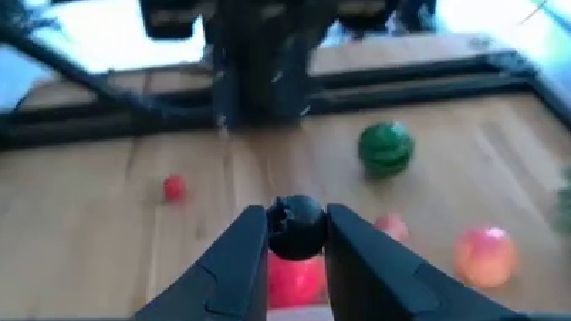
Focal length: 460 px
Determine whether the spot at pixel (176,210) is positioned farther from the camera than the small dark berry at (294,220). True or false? True.
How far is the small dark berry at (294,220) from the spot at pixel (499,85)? 25.2 inches.
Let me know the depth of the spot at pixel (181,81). 27.3 inches.
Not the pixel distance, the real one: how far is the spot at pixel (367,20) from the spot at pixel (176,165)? 12.0 inches.
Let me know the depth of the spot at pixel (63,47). 21.4 inches.
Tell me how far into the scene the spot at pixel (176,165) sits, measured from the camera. 22.3 inches.
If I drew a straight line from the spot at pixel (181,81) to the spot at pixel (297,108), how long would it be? 7.9 inches.
